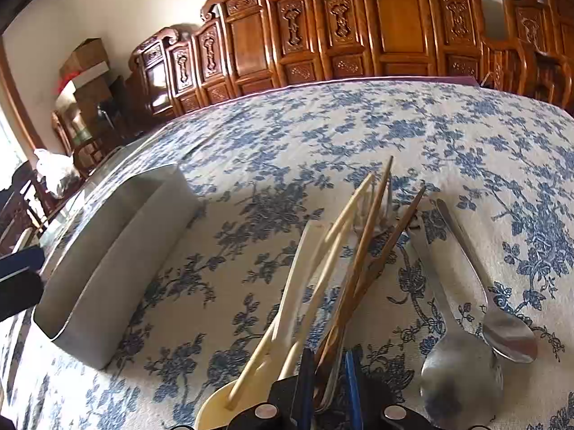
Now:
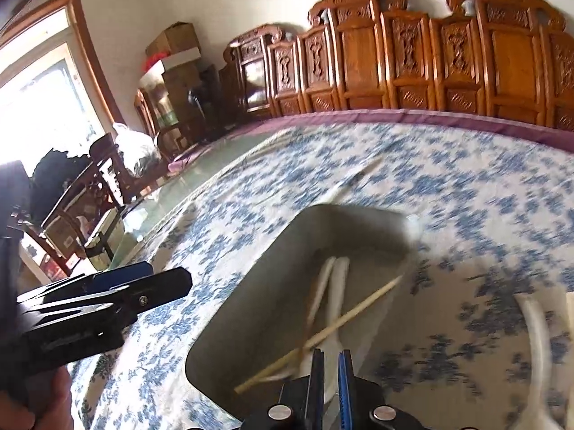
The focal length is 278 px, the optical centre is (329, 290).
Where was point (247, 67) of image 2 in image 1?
[150, 72]
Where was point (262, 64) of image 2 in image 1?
[163, 67]
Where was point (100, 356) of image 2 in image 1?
[15, 344]
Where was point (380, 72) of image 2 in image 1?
[267, 54]
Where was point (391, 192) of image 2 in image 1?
[211, 154]
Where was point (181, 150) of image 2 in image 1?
[95, 164]
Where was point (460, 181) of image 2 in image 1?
[278, 127]
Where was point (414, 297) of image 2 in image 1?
[187, 230]
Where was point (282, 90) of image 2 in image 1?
[182, 88]
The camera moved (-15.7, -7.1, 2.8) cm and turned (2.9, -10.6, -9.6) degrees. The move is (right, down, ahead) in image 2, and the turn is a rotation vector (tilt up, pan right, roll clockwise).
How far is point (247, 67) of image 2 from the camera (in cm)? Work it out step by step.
Same point in image 1: (150, 72)
Lens distortion: too large to triangulate
Depth by eye ~ 125.2 cm
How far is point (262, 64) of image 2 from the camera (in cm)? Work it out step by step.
Same point in image 1: (163, 67)
Lens distortion: too large to triangulate
Depth by eye ~ 120.1 cm
